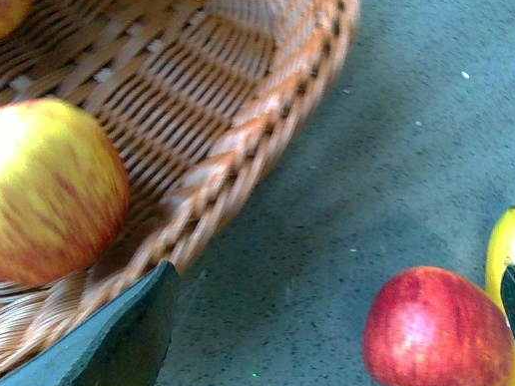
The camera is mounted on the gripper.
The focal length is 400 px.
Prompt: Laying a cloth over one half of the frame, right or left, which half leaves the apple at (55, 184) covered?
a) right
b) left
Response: b) left

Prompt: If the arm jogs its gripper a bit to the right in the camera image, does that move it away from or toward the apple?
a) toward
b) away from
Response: b) away from

